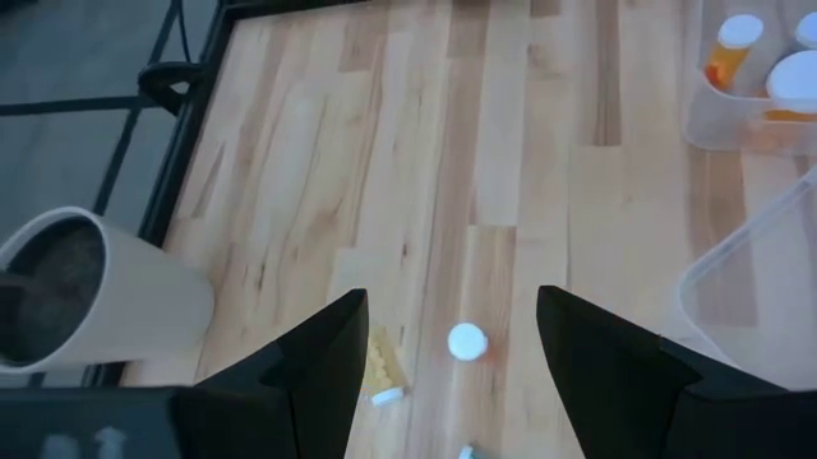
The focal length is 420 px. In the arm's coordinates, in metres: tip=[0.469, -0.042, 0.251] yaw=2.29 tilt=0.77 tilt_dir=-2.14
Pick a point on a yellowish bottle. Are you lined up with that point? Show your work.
Yellowish bottle: at (381, 367)
Spot straight below the gripper: (508, 371)
Error right in the image ≈ -0.111 m
Error up in the image ≈ 0.005 m
Image right, in the arm's axes = (cos(yaw), sin(yaw)) = (cos(2.29), sin(2.29)) = (-0.659, 0.752)
Image up, in the arm's axes = (-sin(yaw), cos(yaw)) = (-0.752, -0.659)
Move = error right × image right + error up × image up = -0.111 × (-0.659, 0.752) + 0.005 × (-0.752, -0.659) = (0.069, -0.087) m
Goal = tip + move = (0.469, -0.042) + (0.069, -0.087) = (0.538, -0.129) m
Distance to move = √(0.069² + (-0.087)²) = 0.111 m
Lined up (within 0.02 m)? 0.111 ≥ 0.02, so no
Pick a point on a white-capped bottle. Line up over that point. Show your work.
White-capped bottle: at (469, 343)
Spot straight below the gripper: (508, 371)
Error right in the image ≈ -0.022 m
Error up in the image ≈ 0.016 m
Image right, in the arm's axes = (cos(yaw), sin(yaw)) = (cos(2.29), sin(2.29)) = (-0.659, 0.752)
Image up, in the arm's axes = (-sin(yaw), cos(yaw)) = (-0.752, -0.659)
Move = error right × image right + error up × image up = -0.022 × (-0.659, 0.752) + 0.016 × (-0.752, -0.659) = (0.002, -0.027) m
Goal = tip + move = (0.469, -0.042) + (0.002, -0.027) = (0.471, -0.069) m
Distance to move = √(0.002² + (-0.027)²) = 0.027 m
Lined up before moving (within 0.02 m)? 0.027 ≥ 0.02, so no
